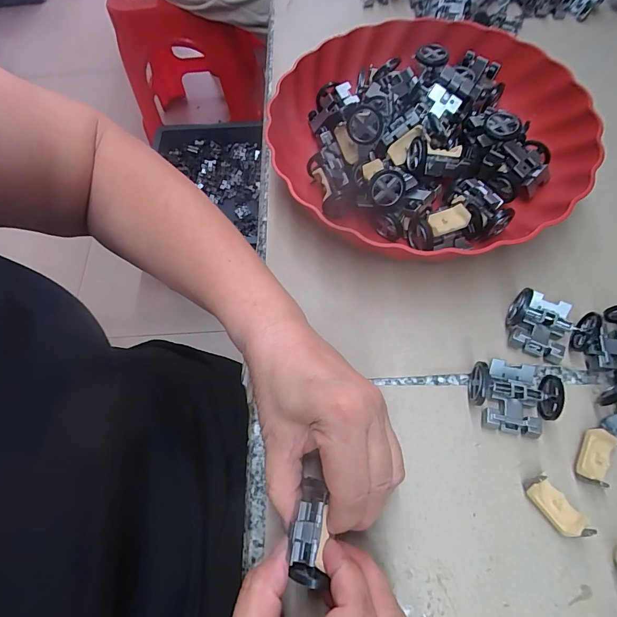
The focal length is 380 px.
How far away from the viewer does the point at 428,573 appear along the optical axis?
21.7 cm

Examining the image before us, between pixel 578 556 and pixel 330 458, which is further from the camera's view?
pixel 578 556

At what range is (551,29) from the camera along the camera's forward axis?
1.396ft

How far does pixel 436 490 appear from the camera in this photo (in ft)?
0.772

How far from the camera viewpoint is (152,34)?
110.7 centimetres

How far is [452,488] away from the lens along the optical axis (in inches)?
9.28

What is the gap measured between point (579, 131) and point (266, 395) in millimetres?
313

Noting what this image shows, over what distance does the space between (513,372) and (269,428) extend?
0.166m

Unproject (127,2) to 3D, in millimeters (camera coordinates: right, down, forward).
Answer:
(-541, -913, 1141)

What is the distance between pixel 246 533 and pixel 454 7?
1.785 ft

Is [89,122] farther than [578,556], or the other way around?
[89,122]

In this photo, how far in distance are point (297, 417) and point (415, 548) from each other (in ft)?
0.353

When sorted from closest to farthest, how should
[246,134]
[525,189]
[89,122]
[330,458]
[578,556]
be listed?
[330,458] → [578,556] → [89,122] → [525,189] → [246,134]

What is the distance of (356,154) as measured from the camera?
32.0 cm

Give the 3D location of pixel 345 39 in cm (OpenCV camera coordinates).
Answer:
(3.4, -24.8, 35.4)

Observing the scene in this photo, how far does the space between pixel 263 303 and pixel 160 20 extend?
122.8 centimetres

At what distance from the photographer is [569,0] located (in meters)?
0.418

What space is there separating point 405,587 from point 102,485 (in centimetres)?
17.2

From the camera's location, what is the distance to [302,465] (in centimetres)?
21.5

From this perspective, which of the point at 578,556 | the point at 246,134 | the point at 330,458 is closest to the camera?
the point at 330,458

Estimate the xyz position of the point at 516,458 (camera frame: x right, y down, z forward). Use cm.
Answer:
(13.0, 9.4, 24.1)

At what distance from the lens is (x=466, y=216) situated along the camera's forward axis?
0.939 ft

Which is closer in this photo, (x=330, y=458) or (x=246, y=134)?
(x=330, y=458)
